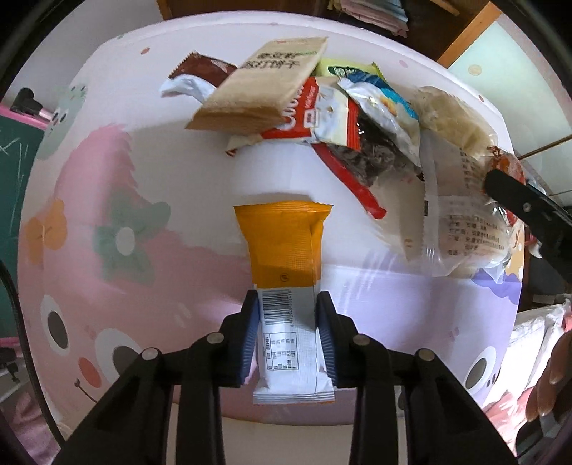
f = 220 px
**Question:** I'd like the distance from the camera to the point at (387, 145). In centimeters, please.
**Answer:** 12.4 centimeters from the camera.

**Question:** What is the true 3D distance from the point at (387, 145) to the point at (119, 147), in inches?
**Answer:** It comes to 8.1 inches.

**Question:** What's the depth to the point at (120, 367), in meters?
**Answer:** Close to 0.123 meters.

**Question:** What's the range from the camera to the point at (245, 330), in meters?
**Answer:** Estimated at 0.084 meters.

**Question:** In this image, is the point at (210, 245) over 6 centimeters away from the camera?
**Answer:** Yes.

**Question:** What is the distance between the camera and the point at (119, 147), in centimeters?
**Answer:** 13.2 centimeters, roughly.

